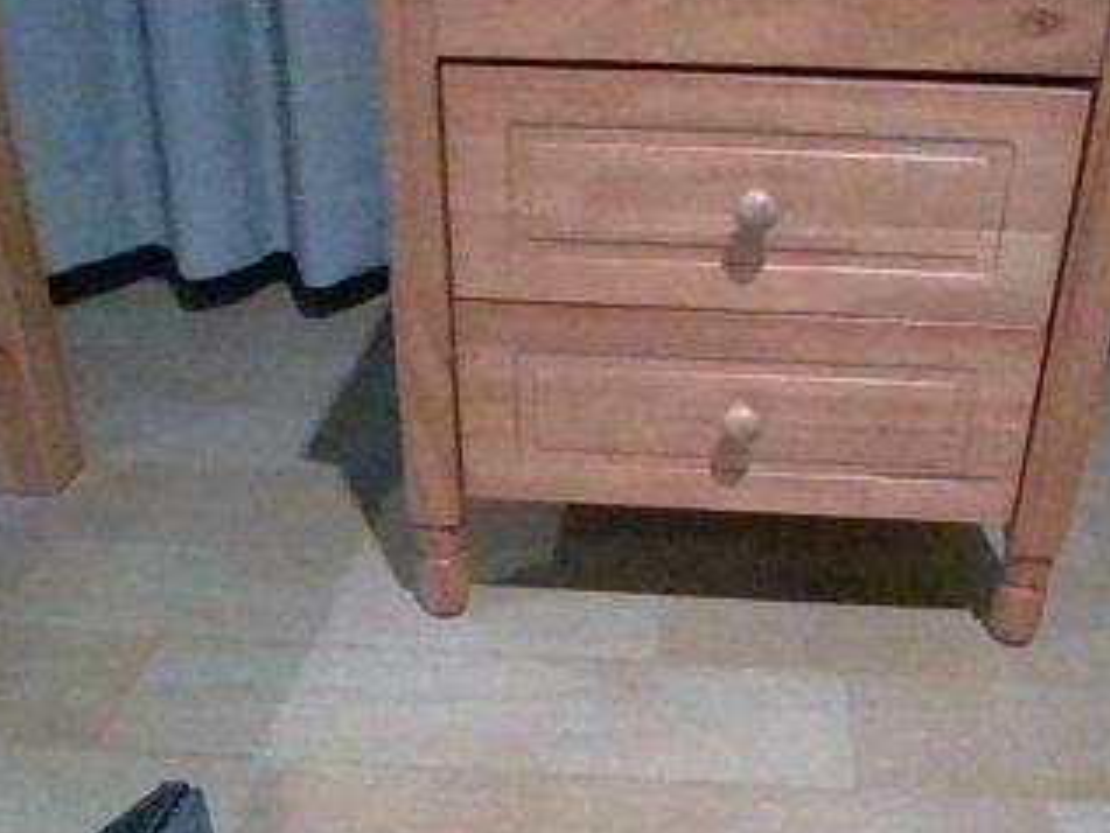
The breadth of the drawer at (705,190) is about 5in.
Relative to the camera, the drawer at (705,190) sits at a depth of 32in.
Taking its longest dimension, the drawer at (705,190) measures about 14in.
